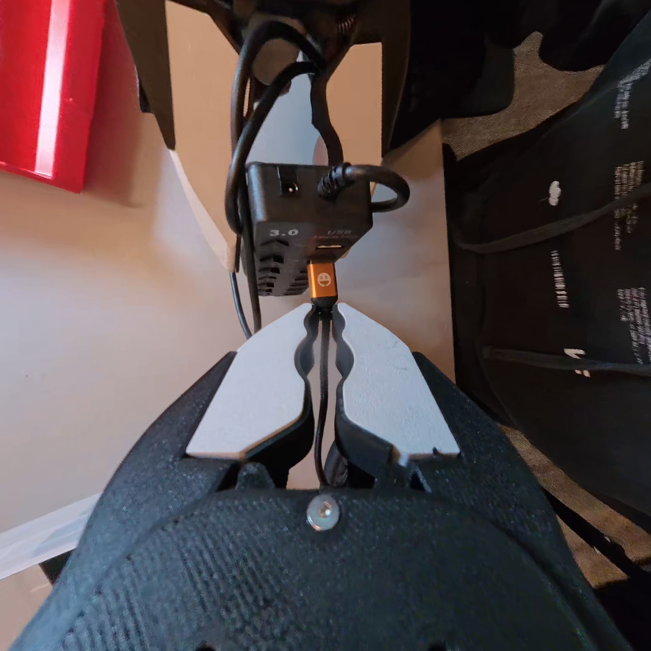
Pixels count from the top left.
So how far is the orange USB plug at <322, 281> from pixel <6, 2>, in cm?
38.2
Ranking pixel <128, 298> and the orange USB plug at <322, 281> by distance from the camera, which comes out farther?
pixel <128, 298>
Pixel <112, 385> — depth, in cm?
28.4
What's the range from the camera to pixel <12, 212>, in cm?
25.5
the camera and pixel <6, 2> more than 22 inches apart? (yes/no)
No
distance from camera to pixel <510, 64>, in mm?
325
